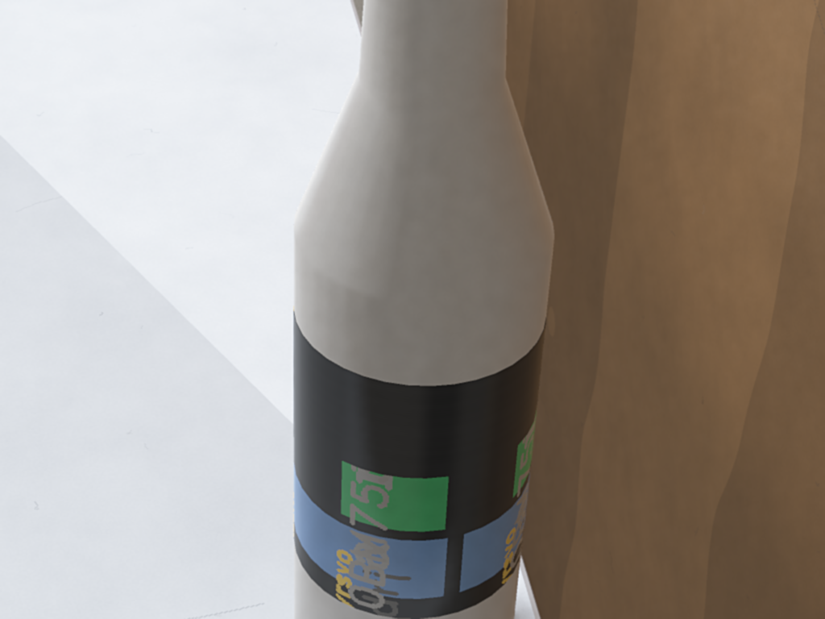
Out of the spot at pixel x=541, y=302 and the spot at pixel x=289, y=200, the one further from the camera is the spot at pixel x=289, y=200.
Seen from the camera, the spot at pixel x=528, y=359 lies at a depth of 410 mm.
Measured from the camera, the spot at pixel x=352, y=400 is 406 mm away.
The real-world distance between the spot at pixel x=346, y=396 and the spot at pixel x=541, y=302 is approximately 50 mm.
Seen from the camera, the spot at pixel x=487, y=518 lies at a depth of 431 mm.
